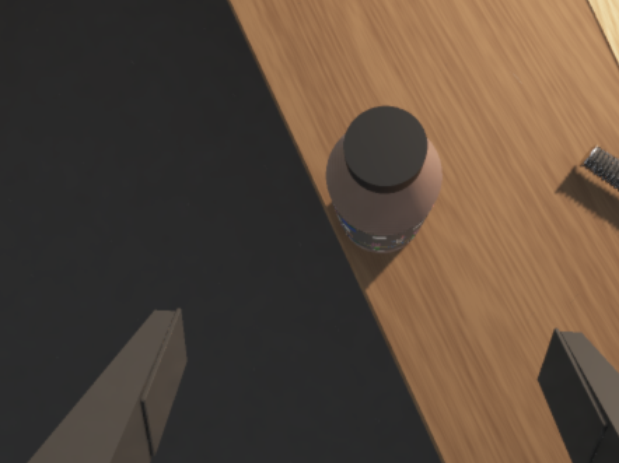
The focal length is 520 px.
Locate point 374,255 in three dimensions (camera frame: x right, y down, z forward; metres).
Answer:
(0.039, 0.014, 0.317)

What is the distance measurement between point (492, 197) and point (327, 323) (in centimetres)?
75.5

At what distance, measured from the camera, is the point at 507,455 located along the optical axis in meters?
0.293

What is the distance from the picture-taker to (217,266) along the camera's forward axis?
107.9cm

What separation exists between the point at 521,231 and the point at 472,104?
84 millimetres

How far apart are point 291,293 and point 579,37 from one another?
0.800 metres

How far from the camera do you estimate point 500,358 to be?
300 millimetres

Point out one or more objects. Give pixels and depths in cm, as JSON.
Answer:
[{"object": "bottle", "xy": [384, 169], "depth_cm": 18.3}]

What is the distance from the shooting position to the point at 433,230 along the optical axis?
31.4 centimetres

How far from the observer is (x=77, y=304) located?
110.4cm

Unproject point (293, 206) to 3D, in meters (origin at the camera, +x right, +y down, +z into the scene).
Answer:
(-0.033, -0.053, 1.077)

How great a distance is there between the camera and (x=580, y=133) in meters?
0.311

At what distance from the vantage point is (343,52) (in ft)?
1.106

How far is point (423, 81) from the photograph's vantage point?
1.075 feet
